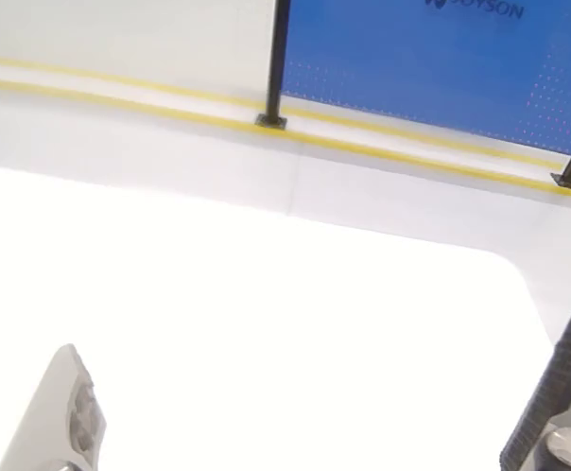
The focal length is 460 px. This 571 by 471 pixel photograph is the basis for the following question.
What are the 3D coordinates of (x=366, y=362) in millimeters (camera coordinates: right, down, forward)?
(49, 83, 288)

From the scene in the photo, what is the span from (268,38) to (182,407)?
6.822ft

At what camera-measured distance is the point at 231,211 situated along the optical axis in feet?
1.388

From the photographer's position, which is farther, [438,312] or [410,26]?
[410,26]

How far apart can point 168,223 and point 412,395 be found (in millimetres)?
242

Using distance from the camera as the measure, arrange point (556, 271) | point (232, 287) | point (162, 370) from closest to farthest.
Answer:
1. point (162, 370)
2. point (232, 287)
3. point (556, 271)

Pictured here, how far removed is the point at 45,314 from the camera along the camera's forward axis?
29.4cm

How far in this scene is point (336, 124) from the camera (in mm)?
2285

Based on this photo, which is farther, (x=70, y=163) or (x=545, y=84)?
(x=545, y=84)

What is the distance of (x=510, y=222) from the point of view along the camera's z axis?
1886 millimetres

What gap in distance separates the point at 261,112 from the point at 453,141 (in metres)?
0.931

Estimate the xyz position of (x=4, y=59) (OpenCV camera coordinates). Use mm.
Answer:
(-1311, -804, 2306)

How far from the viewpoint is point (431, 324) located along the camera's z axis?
325mm

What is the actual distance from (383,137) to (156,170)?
108.2 cm

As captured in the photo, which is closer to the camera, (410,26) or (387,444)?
(387,444)

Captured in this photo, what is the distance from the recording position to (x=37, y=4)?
215.9cm

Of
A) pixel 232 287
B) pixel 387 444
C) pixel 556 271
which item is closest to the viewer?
pixel 387 444

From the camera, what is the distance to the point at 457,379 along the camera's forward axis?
0.929 feet

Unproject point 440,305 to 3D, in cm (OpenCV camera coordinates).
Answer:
(11.7, 5.4, 34.7)

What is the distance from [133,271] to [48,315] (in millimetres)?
65

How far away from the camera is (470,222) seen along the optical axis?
184.1 centimetres

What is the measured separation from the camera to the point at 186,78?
2.246m

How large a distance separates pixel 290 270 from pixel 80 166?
64.36 inches
